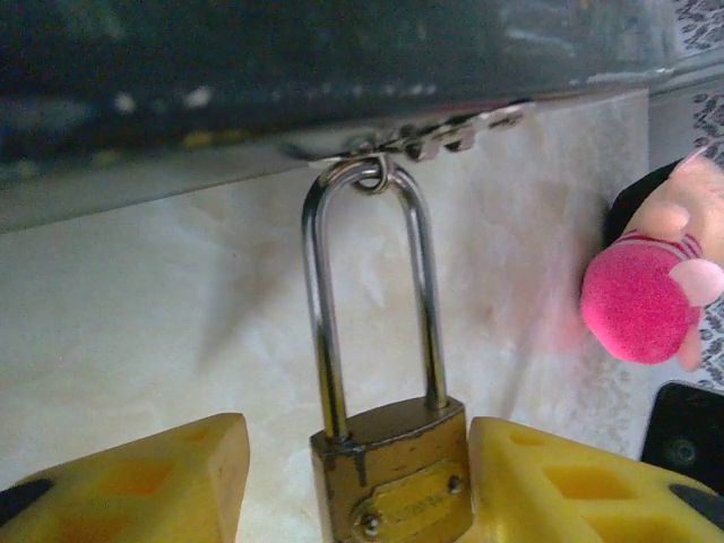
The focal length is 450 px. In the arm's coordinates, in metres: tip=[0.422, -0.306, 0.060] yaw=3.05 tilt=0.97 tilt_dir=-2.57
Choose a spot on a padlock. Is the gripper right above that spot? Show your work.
Padlock: pixel (396, 481)
Going straight down, the gripper lands at: (358, 437)
Error right in the image ≈ -0.006 m, after correcting for the viewing angle (in raw pixels, the point is right of the landing spot)
Error up in the image ≈ -0.004 m
Image right, in the arm's axes = (cos(yaw), sin(yaw)) = (cos(3.05), sin(3.05)) = (-0.996, 0.091)
Image up, in the arm's axes = (-sin(yaw), cos(yaw)) = (-0.091, -0.996)
Move = error right × image right + error up × image up = -0.006 × (-0.996, 0.091) + (-0.004) × (-0.091, -0.996) = (0.006, 0.003) m
Goal = tip + move = (0.422, -0.306) + (0.006, 0.003) = (0.428, -0.303) m
Length of the move = √(0.006² + 0.003²) = 0.007 m
Lined up (within 0.02 m)? 0.007 < 0.02, so yes
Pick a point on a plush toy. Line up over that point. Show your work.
Plush toy: pixel (639, 300)
Going straight down, the gripper lands at: (358, 437)
Error right in the image ≈ 0.261 m
Error up in the image ≈ 0.034 m
Image right, in the arm's axes = (cos(yaw), sin(yaw)) = (cos(3.05), sin(3.05)) = (-0.996, 0.091)
Image up, in the arm's axes = (-sin(yaw), cos(yaw)) = (-0.091, -0.996)
Move = error right × image right + error up × image up = 0.261 × (-0.996, 0.091) + 0.034 × (-0.091, -0.996) = (-0.263, -0.010) m
Goal = tip + move = (0.422, -0.306) + (-0.263, -0.010) = (0.159, -0.316) m
Length of the move = √((-0.263)² + (-0.010)²) = 0.263 m
Lined up before moving (within 0.02 m)? 0.263 ≥ 0.02, so no
